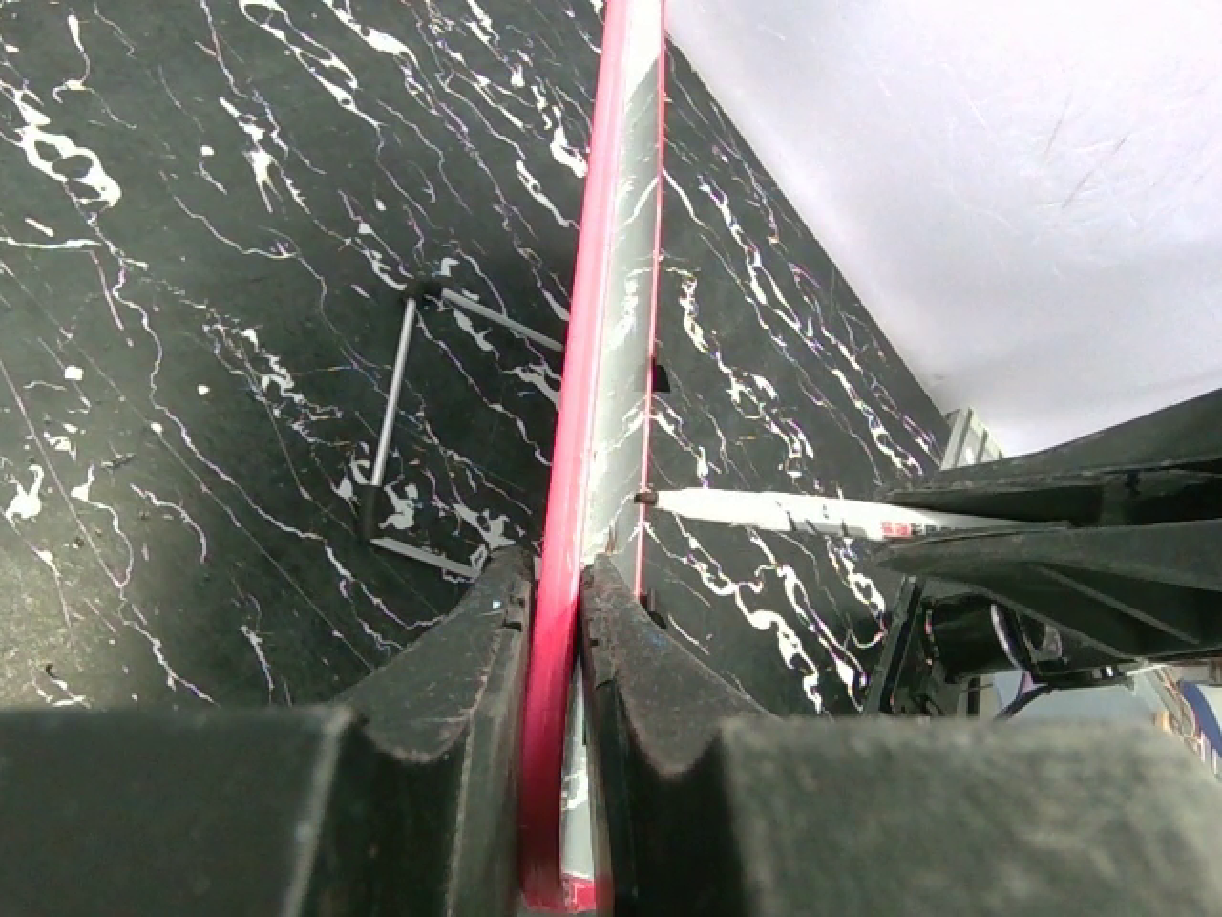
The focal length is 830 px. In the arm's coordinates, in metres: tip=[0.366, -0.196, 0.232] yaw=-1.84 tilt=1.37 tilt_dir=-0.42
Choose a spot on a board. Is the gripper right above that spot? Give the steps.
Board: at (606, 390)
Going straight down, the gripper lands at: (196, 713)
Gap right in the picture ≈ -0.001 m
Gap up in the picture ≈ 0.028 m
Picture right, in the arm's axes = (cos(yaw), sin(yaw)) = (cos(-1.84), sin(-1.84)) = (-0.266, -0.964)
Picture up, in the arm's axes = (-sin(yaw), cos(yaw)) = (0.964, -0.266)
Move = gap right × picture right + gap up × picture up = -0.001 × (-0.266, -0.964) + 0.028 × (0.964, -0.266) = (0.027, -0.006) m
Target = tip + move = (0.366, -0.196) + (0.027, -0.006) = (0.393, -0.202) m
Distance to move = √(0.027² + (-0.006)²) = 0.028 m
Lined up (within 0.02 m)? 0.028 ≥ 0.02, so no
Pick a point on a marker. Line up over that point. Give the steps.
Marker: at (835, 516)
Going straight down, the gripper lands at: (196, 713)
Gap right in the picture ≈ 0.095 m
Gap up in the picture ≈ 0.033 m
Picture right, in the arm's axes = (cos(yaw), sin(yaw)) = (cos(-1.84), sin(-1.84)) = (-0.266, -0.964)
Picture up, in the arm's axes = (-sin(yaw), cos(yaw)) = (0.964, -0.266)
Move = gap right × picture right + gap up × picture up = 0.095 × (-0.266, -0.964) + 0.033 × (0.964, -0.266) = (0.007, -0.100) m
Target = tip + move = (0.366, -0.196) + (0.007, -0.100) = (0.373, -0.296) m
Distance to move = √(0.007² + (-0.100)²) = 0.100 m
Already lined up (within 0.02 m)? 0.100 ≥ 0.02, so no
